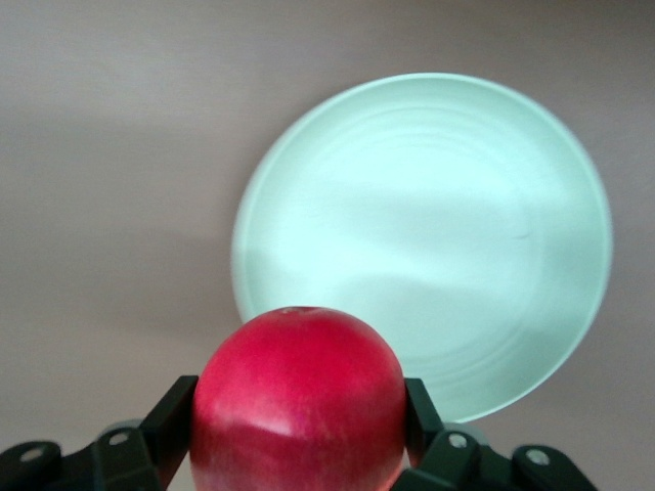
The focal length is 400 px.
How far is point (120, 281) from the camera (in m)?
0.281
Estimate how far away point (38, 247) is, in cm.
27.7
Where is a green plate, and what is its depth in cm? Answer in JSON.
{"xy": [428, 205], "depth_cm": 25.7}
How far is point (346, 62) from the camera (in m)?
0.242
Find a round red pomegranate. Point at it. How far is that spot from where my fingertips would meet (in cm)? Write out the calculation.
Where the fingertips would meet: at (304, 391), depth ≈ 16.4 cm
Round red pomegranate: at (299, 399), depth ≈ 11.1 cm
Ahead = object depth − fingertip depth = 11.1 − 16.4 = -5.3 cm
Right of the fingertips ≈ 0.2 cm
Down from the fingertips ≈ -1.7 cm
Total distance = √(ahead² + right² + down²) = √((-5.3)² + 0.2² + (-1.7)²) = 5.6 cm
